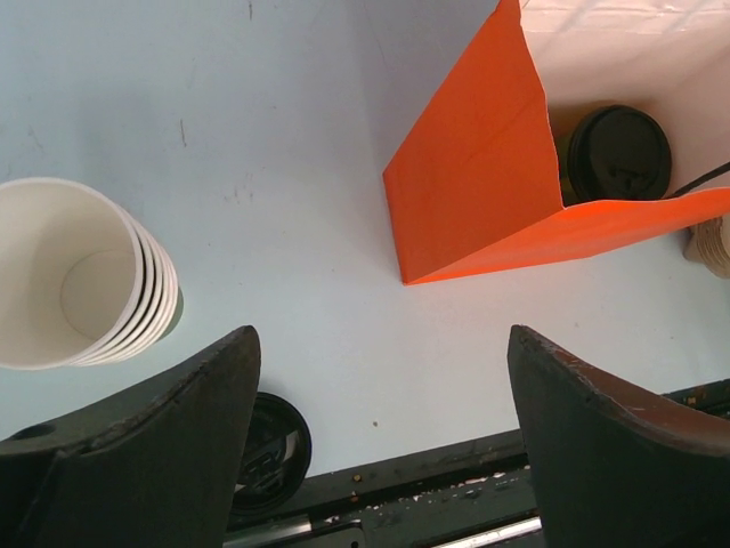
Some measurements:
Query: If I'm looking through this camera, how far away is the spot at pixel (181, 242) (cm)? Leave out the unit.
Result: 42.7
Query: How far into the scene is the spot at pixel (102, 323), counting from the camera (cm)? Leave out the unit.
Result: 32.9
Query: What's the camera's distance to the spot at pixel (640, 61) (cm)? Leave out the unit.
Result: 32.7
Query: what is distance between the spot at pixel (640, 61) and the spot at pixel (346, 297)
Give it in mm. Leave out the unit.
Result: 293
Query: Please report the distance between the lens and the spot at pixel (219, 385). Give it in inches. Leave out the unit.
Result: 4.5
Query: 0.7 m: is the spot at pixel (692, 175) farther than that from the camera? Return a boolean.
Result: False
